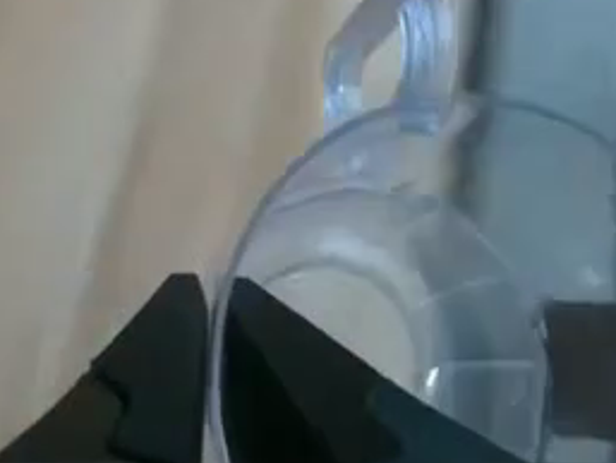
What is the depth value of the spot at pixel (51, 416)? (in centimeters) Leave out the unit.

6.5

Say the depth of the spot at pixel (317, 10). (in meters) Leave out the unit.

0.320

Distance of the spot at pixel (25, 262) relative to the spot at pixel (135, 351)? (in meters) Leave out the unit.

0.180

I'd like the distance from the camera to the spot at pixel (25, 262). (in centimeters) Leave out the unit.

24.3

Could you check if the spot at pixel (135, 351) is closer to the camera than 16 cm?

Yes

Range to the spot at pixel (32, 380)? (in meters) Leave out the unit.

0.242

